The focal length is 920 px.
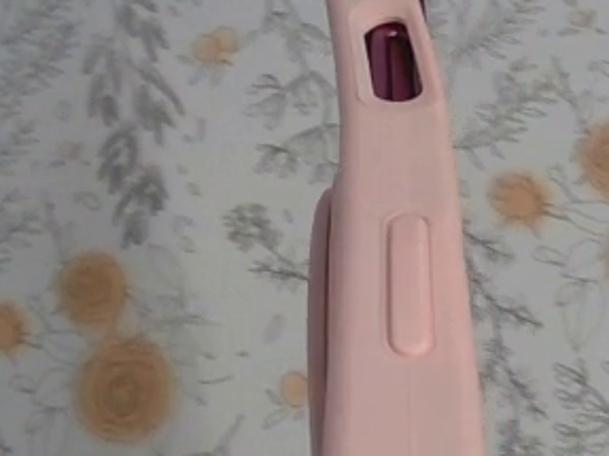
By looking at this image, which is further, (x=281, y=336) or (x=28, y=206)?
(x=28, y=206)

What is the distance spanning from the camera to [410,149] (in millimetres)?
94

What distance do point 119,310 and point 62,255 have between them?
32mm

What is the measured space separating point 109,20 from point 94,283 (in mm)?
106

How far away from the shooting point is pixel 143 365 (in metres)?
0.347

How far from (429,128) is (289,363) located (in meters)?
0.249

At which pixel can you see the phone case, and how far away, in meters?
(399, 429), 0.070 meters

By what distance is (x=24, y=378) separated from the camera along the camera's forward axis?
35.4 cm

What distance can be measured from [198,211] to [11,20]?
0.114 metres

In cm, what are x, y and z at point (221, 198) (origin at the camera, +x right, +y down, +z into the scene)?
(-3.1, -1.1, 35.6)

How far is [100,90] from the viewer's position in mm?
374

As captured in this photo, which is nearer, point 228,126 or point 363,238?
point 363,238

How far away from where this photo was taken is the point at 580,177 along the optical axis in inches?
13.15

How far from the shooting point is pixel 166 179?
36.1 cm

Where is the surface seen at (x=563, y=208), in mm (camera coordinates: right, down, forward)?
(95, -7, 333)

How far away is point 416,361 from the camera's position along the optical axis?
0.244 feet

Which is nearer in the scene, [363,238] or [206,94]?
[363,238]

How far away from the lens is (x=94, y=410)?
13.65 inches
